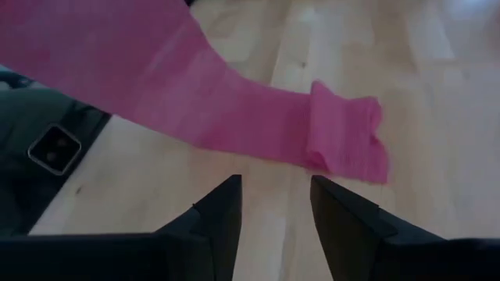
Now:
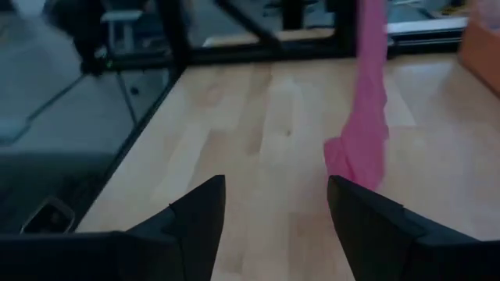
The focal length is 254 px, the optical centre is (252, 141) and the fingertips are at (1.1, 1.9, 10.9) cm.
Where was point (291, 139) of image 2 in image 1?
[306, 72]
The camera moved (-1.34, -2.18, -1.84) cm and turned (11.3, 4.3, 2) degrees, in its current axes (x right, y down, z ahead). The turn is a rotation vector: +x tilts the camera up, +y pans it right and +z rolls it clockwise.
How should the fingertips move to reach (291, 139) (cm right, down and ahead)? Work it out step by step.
Match in image 1: (306, 72)
Lens distortion: small
Corrected for the turn = (306, 72) rotated by (-11.3, -4.3, -2) degrees = (283, 123)
Parallax in y = 123 - 139 = -16 px
Pixels from centre = 123 - 141 = -18 px
Depth = (focal length * move down - pixels from centre * move ahead) / parallax = (254 * (-2.18) - (-18) * (-1.84)) / (-16) = (-553.72 - 33.12) / (-16) = -586.84 / (-16) = 36.7 cm
Right of the camera = (x - centre x) * depth / focal length = (291 - 252) * 36.7 / 254 = 5.6 cm
Down from the camera = (y - centre y) * depth / focal length = (139 - 141) * 36.7 / 254 = -0.3 cm
From the fingertips = (right, down, depth) - fingertips = (5.6, -0.3, 36.7) - (1.1, 1.9, 10.9) = (4.5, -2.2, 25.8) cm
Between the fingers? no
